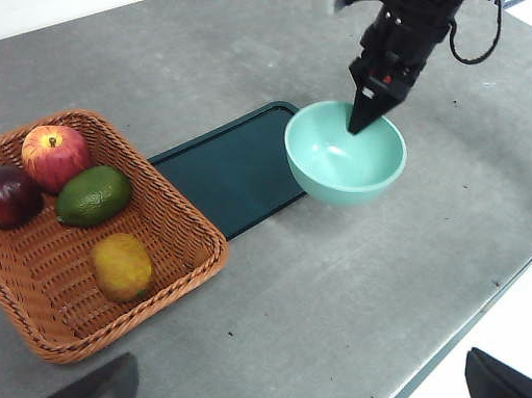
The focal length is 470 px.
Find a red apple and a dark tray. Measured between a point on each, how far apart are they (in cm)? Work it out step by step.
Red apple: at (56, 155), depth ≈ 50.6 cm
Dark tray: at (231, 170), depth ≈ 62.5 cm
Offset in the image plane ≈ 16.7 cm
Depth offset = 62.5 - 50.6 = 11.9 cm
Straight-line distance = √(offset in the image plane² + depth offset²) = √(16.7² + 11.9²) = 20.5 cm
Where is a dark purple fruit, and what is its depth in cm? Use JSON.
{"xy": [7, 196], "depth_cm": 48.5}
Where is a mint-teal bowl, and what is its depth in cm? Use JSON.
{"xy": [340, 166], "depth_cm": 56.0}
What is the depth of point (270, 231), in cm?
57.4
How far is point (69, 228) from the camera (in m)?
0.530
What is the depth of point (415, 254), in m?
0.579
